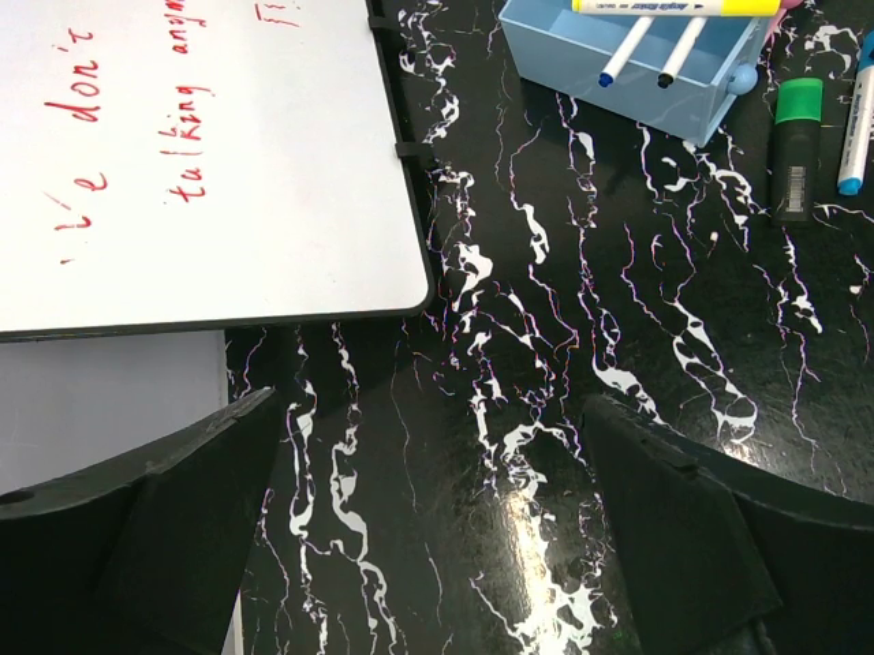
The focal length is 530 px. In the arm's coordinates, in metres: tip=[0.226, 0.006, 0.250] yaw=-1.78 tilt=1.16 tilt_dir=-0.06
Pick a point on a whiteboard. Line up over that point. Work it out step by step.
Whiteboard: at (201, 171)
Spot straight below the gripper: (541, 450)
Error right in the image ~ -0.214 m
Error up in the image ~ 0.187 m
Image right, in the arm's axes = (cos(yaw), sin(yaw)) = (cos(-1.78), sin(-1.78)) = (-0.208, -0.978)
Image up, in the arm's axes = (-sin(yaw), cos(yaw)) = (0.978, -0.208)
Move = error right * image right + error up * image up = -0.214 * (-0.208, -0.978) + 0.187 * (0.978, -0.208) = (0.227, 0.170) m
Target = tip + move = (0.226, 0.006) + (0.227, 0.170) = (0.453, 0.176) m
Length of the move = sqrt(0.227**2 + 0.170**2) = 0.284 m
Lined up already (within 0.02 m)? 0.284 >= 0.02, so no
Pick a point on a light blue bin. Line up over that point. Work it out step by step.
Light blue bin: at (563, 47)
Spot straight below the gripper: (541, 450)
Error right in the image ~ 0.034 m
Error up in the image ~ 0.279 m
Image right, in the arm's axes = (cos(yaw), sin(yaw)) = (cos(-1.78), sin(-1.78)) = (-0.208, -0.978)
Image up, in the arm's axes = (-sin(yaw), cos(yaw)) = (0.978, -0.208)
Move = error right * image right + error up * image up = 0.034 * (-0.208, -0.978) + 0.279 * (0.978, -0.208) = (0.266, -0.091) m
Target = tip + move = (0.226, 0.006) + (0.266, -0.091) = (0.492, -0.085) m
Length of the move = sqrt(0.266**2 + (-0.091)**2) = 0.281 m
Lined up already (within 0.02 m)? 0.281 >= 0.02, so no
